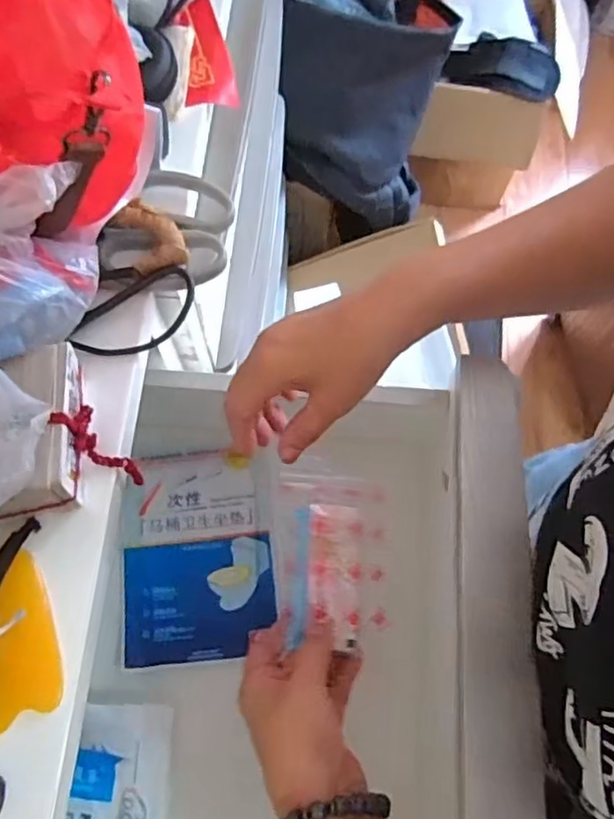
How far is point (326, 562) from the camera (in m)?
0.447
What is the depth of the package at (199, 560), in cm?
53.3
